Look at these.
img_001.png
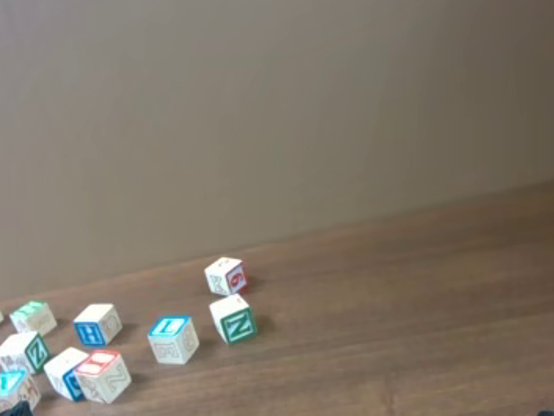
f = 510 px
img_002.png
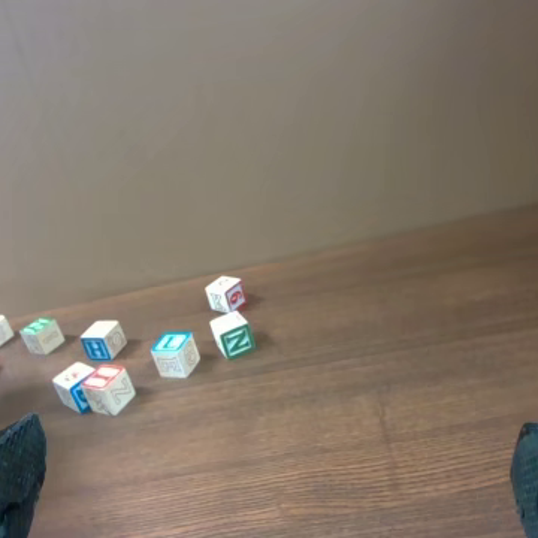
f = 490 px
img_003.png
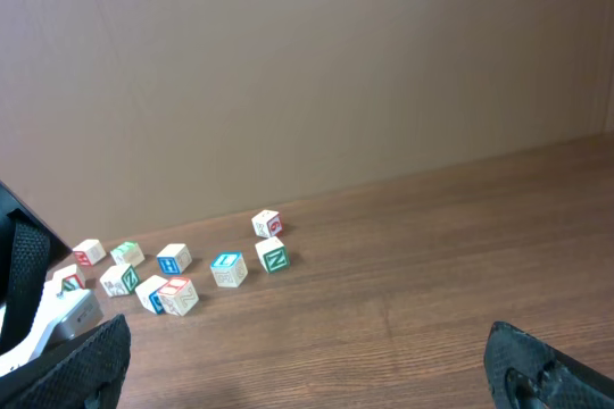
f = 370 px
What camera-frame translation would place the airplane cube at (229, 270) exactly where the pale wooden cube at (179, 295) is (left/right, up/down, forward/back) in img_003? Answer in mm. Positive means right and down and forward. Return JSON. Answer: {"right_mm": -51, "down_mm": 24, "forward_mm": -24}
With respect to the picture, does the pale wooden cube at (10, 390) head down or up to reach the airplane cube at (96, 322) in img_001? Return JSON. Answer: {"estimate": "up"}
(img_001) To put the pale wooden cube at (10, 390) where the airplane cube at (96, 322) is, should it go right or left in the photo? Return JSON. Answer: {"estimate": "right"}
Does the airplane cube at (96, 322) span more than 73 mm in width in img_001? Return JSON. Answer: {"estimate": false}
